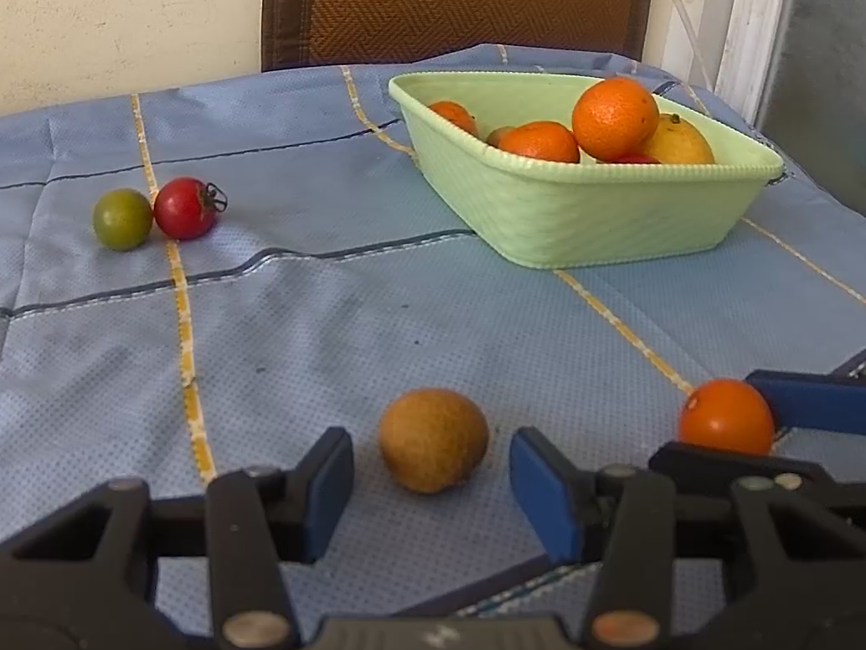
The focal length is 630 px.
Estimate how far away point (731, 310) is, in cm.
25.5
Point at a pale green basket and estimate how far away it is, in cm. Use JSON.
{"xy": [593, 215], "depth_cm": 24.7}
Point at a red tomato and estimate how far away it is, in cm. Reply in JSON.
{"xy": [184, 207], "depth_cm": 25.2}
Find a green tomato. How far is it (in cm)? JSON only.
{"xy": [124, 219], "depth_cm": 24.3}
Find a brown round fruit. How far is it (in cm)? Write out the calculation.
Location: (434, 439)
Endpoints: (383, 463), (482, 413)
Size in the image = √((482 - 383)² + (463 - 413)²) = 111 px
Real size ≈ 2.8 cm
Distance from the camera = focal length · real size / size in the image = 630 · 2.8 / 111 = 15.9 cm
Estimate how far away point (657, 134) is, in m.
0.28
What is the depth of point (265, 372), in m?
0.19
